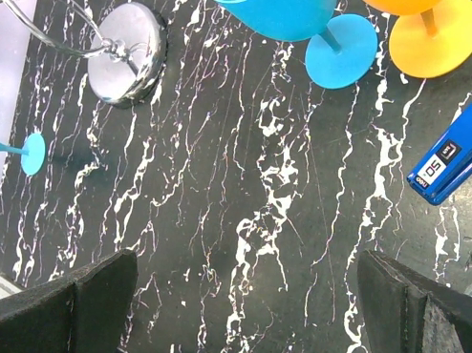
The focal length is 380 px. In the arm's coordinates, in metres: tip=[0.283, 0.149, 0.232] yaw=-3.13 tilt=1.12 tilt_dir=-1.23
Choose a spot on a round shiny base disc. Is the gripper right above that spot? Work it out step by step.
Round shiny base disc: pixel (423, 56)
Spot straight below the gripper: (386, 261)
Gap right in the picture: about 0.044 m
Gap up in the picture: about 0.177 m
Picture right, in the arm's axes = (cos(yaw), sin(yaw)) = (cos(-3.13), sin(-3.13)) = (-1.000, -0.012)
Picture up, in the arm's axes = (-sin(yaw), cos(yaw)) = (0.012, -1.000)
Move = gap right * picture right + gap up * picture up = 0.044 * (-1.000, -0.012) + 0.177 * (0.012, -1.000) = (-0.042, -0.178) m
New position = tip + move = (0.283, 0.149) + (-0.042, -0.178) = (0.241, -0.029) m
Length of the move = sqrt((-0.042)^2 + (-0.178)^2) = 0.183 m
Lined up (within 0.02 m)? 0.183 >= 0.02, so no
